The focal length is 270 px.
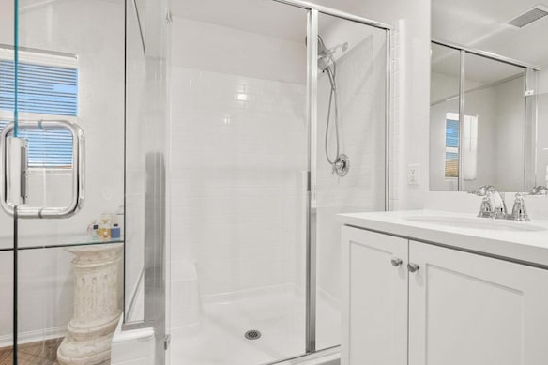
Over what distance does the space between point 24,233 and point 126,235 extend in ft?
1.49

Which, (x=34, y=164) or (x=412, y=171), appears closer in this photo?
(x=34, y=164)

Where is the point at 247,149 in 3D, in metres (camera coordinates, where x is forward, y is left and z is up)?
(2.37, 0.24, 0.28)

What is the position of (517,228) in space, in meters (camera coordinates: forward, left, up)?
(0.97, -0.85, -0.16)

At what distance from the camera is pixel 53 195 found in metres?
0.59

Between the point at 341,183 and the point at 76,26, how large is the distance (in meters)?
1.56

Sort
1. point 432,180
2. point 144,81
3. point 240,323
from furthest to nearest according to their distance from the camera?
1. point 240,323
2. point 432,180
3. point 144,81

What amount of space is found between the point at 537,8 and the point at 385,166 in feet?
2.90

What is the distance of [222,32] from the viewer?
2.32 meters

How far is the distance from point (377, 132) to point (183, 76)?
1.56m

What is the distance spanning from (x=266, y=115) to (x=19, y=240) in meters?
2.09

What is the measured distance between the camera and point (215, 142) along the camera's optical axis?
2.28 m

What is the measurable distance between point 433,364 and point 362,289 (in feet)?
0.98

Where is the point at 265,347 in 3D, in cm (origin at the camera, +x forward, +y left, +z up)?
(165, 6, -102)

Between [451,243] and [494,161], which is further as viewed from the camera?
[494,161]

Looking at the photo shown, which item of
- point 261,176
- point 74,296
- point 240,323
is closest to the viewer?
point 74,296

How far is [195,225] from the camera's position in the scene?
86.9 inches

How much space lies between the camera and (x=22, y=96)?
1.69ft

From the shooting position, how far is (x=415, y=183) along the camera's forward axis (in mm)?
1562

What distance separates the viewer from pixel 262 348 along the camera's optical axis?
163 cm

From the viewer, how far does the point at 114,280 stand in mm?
898

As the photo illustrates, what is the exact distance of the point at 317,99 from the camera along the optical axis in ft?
5.06

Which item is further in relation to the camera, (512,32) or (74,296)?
(512,32)
